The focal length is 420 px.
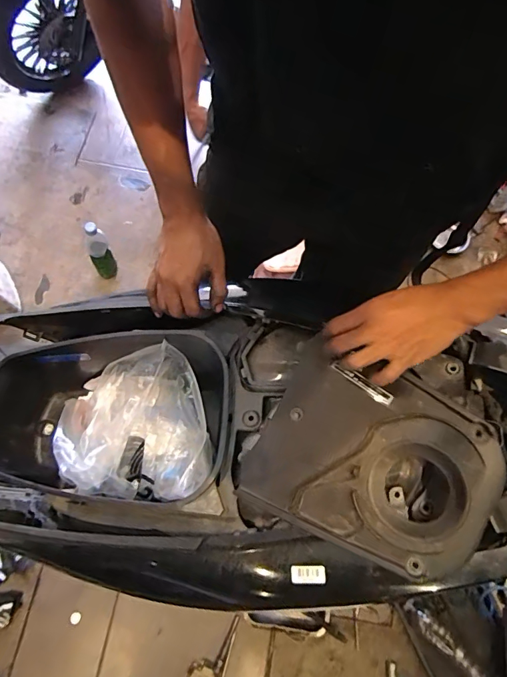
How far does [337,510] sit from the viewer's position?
0.429m

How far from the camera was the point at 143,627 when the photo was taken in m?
1.083

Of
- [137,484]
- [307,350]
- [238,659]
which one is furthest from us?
[238,659]

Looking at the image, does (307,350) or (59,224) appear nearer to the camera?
(307,350)

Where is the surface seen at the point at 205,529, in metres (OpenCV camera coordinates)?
(-0.053, 0.212, 0.464)

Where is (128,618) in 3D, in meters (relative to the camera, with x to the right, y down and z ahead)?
(-0.326, 0.729, 1.091)

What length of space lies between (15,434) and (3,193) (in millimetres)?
1173

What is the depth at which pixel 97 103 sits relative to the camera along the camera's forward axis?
5.401ft

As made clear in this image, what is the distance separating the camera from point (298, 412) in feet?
1.507

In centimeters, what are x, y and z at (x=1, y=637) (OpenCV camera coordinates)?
(-64.0, 75.9, 106.4)

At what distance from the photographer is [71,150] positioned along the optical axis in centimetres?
157.1

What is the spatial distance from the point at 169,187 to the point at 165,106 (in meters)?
0.078

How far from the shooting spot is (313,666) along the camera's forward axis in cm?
104.8

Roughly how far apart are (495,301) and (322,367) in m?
0.180

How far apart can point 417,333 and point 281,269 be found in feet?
2.840

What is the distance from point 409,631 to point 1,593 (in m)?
1.055

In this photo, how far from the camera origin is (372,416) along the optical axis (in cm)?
43.0

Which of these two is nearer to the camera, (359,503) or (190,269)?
(359,503)

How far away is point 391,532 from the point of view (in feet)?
1.312

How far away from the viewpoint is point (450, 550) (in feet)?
1.233

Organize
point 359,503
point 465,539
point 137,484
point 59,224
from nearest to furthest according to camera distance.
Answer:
1. point 465,539
2. point 359,503
3. point 137,484
4. point 59,224

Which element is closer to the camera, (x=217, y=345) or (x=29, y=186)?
(x=217, y=345)

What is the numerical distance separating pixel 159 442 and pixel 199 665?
0.811 meters
